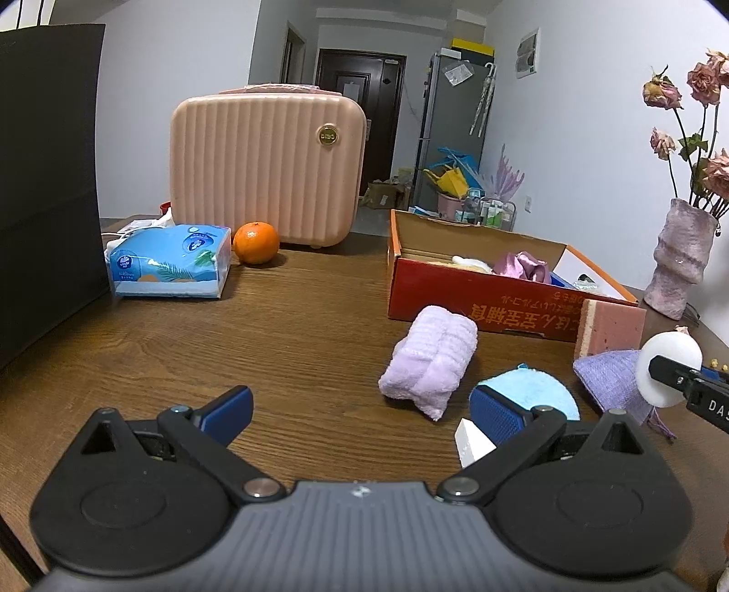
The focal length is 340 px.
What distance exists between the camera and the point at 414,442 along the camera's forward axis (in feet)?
0.720

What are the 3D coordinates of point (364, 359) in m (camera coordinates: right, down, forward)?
(0.001, 0.048, 0.297)

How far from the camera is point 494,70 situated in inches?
90.34

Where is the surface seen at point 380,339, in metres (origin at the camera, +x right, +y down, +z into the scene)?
(0.017, 0.034, 0.326)

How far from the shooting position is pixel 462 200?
2369 mm

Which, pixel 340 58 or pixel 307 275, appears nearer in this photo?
pixel 307 275

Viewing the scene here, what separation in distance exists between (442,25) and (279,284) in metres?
4.650

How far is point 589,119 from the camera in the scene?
107.3 centimetres

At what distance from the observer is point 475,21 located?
248.7 cm

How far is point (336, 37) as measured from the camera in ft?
11.557

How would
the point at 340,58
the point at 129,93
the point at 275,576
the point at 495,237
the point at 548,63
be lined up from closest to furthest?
the point at 275,576, the point at 495,237, the point at 548,63, the point at 129,93, the point at 340,58

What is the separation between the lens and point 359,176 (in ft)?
1.543

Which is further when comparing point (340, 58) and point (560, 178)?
point (340, 58)

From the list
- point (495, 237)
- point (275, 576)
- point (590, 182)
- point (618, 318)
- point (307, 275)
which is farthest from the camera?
point (590, 182)

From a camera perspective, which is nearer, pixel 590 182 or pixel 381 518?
pixel 381 518

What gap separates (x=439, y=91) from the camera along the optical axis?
2.456 metres

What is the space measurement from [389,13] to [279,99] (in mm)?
4416

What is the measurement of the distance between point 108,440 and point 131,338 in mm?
245

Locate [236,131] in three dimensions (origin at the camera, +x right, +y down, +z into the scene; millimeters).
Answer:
(-180, -246, 417)

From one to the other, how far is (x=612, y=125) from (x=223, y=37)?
8.771 feet

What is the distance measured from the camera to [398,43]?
3.543 metres

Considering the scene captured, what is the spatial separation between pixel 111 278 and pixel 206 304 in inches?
4.96

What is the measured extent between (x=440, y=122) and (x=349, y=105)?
263.6 centimetres
